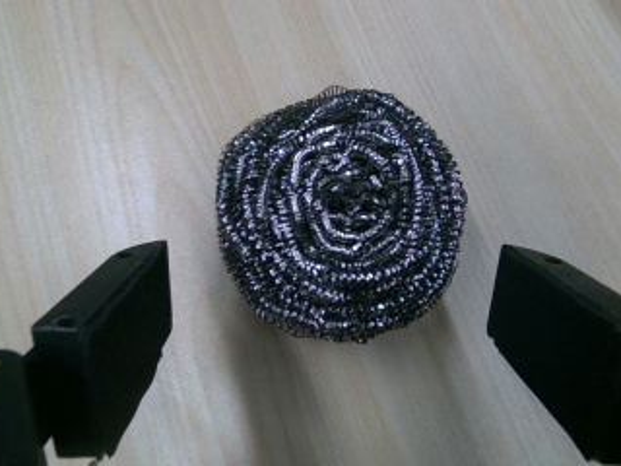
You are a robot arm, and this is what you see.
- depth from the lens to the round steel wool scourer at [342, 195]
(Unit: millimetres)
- Around 89mm.
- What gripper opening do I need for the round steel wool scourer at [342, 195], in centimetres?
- Around 5.5cm.
